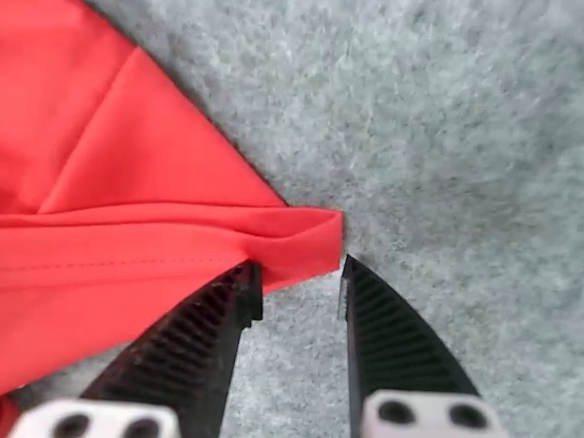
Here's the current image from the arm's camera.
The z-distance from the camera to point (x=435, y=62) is 10.2 cm.
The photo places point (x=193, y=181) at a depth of 11.4 cm.
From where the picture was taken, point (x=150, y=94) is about 10.2 cm away.
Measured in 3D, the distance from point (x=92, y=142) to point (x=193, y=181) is 2.6 cm.
